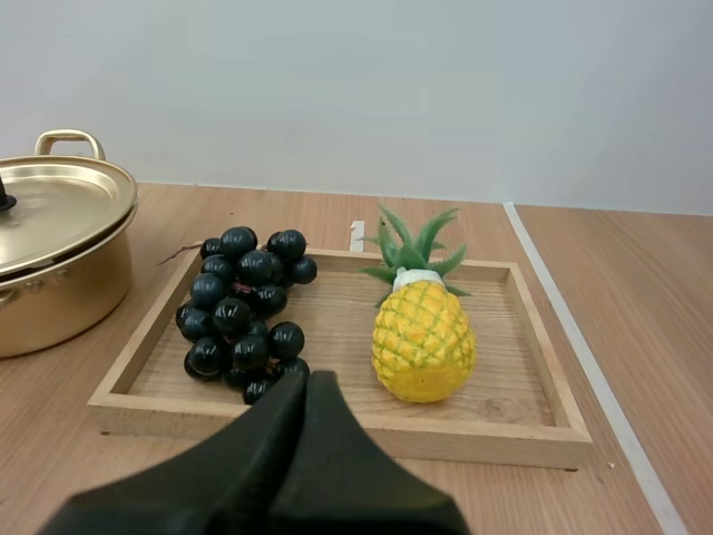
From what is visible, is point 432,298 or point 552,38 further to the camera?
point 552,38

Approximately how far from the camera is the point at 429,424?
225mm

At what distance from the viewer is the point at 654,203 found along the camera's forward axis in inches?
18.74

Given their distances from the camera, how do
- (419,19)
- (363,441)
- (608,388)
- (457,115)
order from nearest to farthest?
(363,441), (608,388), (419,19), (457,115)

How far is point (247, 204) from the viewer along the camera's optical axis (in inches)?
18.09

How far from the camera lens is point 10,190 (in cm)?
30.5

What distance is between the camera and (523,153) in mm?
451

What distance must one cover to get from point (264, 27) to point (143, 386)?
0.327 metres

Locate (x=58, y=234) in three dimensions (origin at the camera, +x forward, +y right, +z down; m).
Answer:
(0.264, -0.186, -0.023)

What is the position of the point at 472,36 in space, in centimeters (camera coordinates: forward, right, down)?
(39.1, 10.4, -21.5)

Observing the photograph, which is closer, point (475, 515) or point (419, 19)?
point (475, 515)

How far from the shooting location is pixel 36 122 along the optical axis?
0.455m

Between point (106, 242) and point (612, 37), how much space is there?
1.473ft

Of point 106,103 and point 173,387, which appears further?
point 106,103

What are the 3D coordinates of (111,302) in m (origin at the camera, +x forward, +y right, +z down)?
(0.308, -0.177, 0.022)

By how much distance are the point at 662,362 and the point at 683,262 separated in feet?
0.517

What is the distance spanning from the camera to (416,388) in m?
0.231

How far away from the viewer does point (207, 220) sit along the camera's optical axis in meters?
0.430

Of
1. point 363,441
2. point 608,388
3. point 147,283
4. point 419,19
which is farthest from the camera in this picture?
point 419,19

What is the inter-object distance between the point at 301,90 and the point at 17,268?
0.961 feet

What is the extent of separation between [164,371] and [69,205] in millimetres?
134

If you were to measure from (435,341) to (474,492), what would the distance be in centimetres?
8.0

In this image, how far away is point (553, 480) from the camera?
0.225 metres
